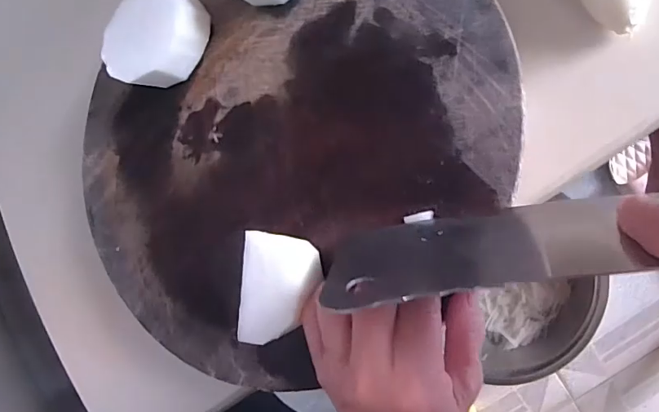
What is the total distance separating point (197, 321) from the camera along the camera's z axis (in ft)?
1.036

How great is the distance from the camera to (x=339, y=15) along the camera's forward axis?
278 mm

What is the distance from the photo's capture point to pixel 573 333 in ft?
2.091

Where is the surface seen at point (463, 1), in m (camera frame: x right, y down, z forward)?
(0.067, -0.113, 0.250)

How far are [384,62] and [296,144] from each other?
0.224 feet

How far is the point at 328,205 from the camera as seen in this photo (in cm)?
28.3

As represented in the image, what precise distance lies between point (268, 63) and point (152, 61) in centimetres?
7.2

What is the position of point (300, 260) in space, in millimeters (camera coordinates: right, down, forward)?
(-15, 28, 262)

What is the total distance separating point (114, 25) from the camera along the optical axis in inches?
11.66

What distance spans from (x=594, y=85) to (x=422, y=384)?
0.642 ft

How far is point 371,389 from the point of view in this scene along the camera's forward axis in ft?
0.711

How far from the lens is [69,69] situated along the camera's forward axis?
0.439 meters

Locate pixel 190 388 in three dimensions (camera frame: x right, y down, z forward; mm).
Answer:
(-115, 139, 372)

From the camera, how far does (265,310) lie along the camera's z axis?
25.0 centimetres

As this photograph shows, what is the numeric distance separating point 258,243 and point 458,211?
0.103 metres

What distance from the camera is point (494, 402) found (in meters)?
0.728
